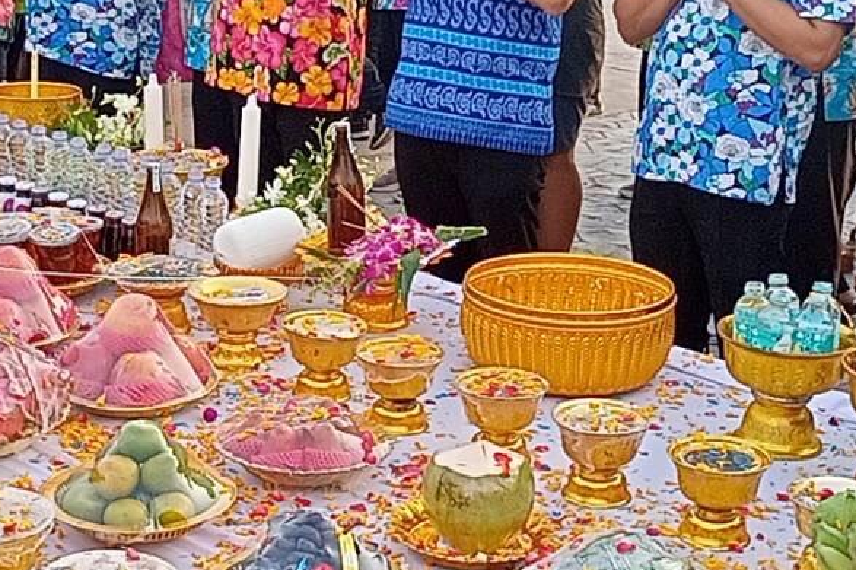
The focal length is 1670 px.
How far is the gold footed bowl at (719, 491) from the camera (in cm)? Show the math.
Edge pixels: (717, 435), (717, 548)
True span ~ 15.3 cm
Span in the image = 548 - 435 = 113 px
Distance from the camera = focal length * true span / span in the image = 1670 * 15.3 / 113 = 226.1 cm
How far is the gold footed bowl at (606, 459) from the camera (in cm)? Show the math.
Edge pixels: (601, 398), (601, 508)
True span ~ 15.5 cm
Span in the image = 508 - 398 = 110 px
Distance from the camera = focal length * true span / span in the image = 1670 * 15.5 / 110 = 235.3 cm
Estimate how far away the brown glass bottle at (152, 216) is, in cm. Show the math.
Edge pixels: (152, 168), (151, 253)
True span ~ 16.6 cm
Span in the image = sqrt((152 - 151)**2 + (253 - 168)**2) = 85 px
Distance from the camera = focal length * true span / span in the image = 1670 * 16.6 / 85 = 326.1 cm
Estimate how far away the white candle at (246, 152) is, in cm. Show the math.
Edge pixels: (251, 98), (246, 206)
True span ~ 21.4 cm
Span in the image = sqrt((251 - 246)**2 + (206 - 98)**2) = 108 px
Distance from the camera = focal length * true span / span in the image = 1670 * 21.4 / 108 = 330.9 cm
